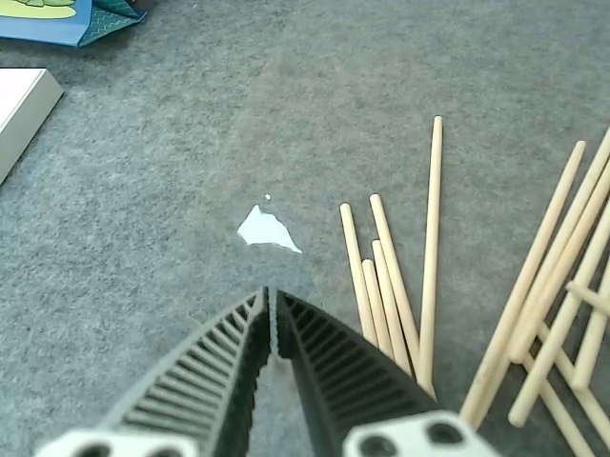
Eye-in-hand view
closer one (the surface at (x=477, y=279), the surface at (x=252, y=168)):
the surface at (x=477, y=279)
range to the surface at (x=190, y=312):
22.3 cm
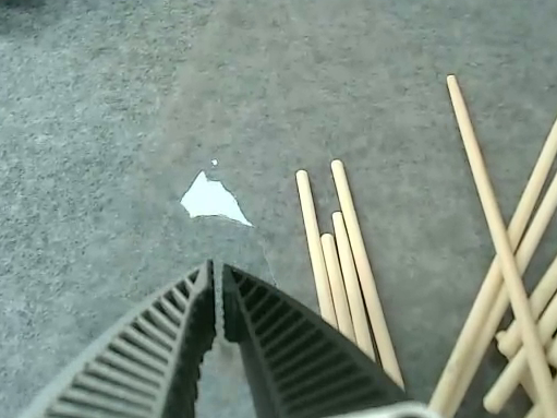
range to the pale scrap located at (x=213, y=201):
24.2 cm
